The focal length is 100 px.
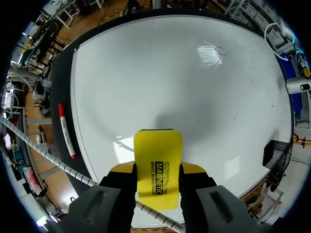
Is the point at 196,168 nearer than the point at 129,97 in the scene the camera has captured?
Yes

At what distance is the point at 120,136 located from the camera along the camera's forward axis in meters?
0.18

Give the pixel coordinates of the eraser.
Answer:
(157,167)

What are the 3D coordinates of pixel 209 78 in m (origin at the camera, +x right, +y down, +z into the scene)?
(0.102, -0.080, 0.174)

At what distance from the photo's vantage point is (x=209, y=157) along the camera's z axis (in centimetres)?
17.3

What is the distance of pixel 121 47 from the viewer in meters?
0.18

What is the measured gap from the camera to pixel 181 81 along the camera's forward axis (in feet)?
0.57

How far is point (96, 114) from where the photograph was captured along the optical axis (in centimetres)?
17.7

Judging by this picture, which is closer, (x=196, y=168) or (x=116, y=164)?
(x=196, y=168)

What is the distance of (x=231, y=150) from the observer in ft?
0.56

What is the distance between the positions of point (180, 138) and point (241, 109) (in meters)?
0.19

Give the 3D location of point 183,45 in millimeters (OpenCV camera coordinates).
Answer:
(56, -158, 175)

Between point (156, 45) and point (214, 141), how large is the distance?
23.0 cm

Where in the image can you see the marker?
(65, 130)

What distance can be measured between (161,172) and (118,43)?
263 millimetres

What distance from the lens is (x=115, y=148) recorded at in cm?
17.6

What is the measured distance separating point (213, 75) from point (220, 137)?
0.13 meters

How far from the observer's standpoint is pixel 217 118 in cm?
17.3
